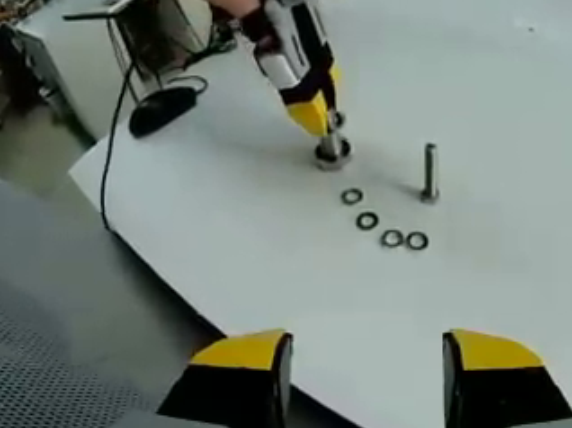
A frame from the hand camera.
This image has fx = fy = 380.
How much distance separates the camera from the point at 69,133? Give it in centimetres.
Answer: 230.9
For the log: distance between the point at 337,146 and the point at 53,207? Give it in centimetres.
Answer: 41.7
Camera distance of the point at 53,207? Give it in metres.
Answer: 0.481
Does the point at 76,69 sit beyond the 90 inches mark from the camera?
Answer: nope
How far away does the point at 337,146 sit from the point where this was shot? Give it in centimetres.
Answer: 36.2
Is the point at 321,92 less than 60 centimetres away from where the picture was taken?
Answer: yep
